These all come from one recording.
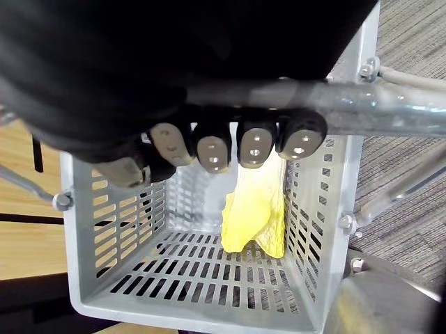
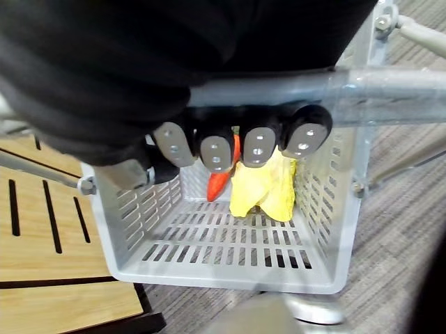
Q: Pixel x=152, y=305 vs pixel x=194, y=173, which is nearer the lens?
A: pixel x=194, y=173
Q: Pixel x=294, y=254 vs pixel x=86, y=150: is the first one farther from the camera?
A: Yep
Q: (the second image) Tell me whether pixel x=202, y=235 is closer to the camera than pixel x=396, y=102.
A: Nope
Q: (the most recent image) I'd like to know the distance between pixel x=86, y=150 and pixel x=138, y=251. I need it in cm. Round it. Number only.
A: 26
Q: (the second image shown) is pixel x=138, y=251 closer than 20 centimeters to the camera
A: Nope
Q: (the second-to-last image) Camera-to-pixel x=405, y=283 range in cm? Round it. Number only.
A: 12
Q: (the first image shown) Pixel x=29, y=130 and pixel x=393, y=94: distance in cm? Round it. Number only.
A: 12
